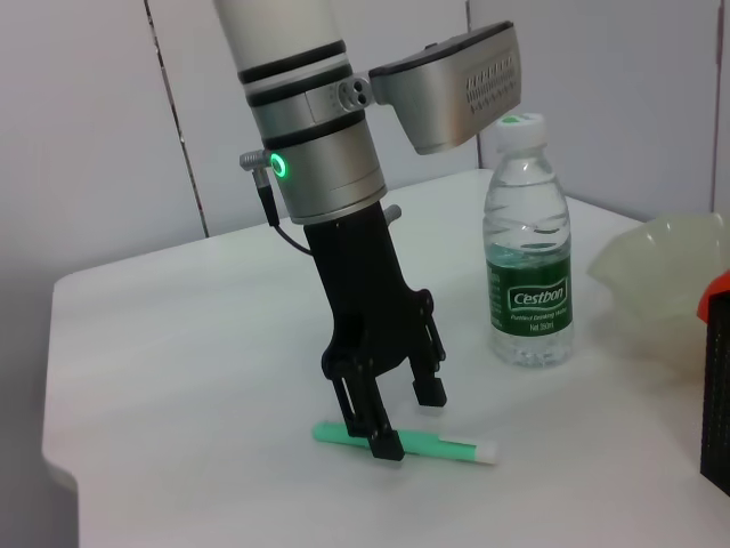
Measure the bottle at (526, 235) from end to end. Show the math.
Physical size ≈ 17.8 cm
Edge pixels: (523, 115), (531, 366)
Apparent size = √((531 - 523)² + (366 - 115)²) = 251 px
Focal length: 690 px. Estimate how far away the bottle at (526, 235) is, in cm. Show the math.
Depth = focal length × physical size / apparent size = 690 × 17.8 / 251 = 48.9 cm
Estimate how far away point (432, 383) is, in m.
0.45
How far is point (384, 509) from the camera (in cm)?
39.9
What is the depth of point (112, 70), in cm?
80.2
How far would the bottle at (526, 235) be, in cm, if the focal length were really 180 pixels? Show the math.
Depth = focal length × physical size / apparent size = 180 × 17.8 / 251 = 12.8 cm
